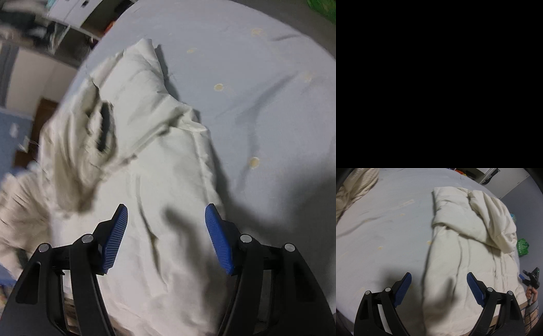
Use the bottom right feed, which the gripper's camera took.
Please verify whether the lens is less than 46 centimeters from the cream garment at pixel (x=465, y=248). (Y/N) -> Y
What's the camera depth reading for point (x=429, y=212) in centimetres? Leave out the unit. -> 19.8
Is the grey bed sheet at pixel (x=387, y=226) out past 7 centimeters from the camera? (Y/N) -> Y
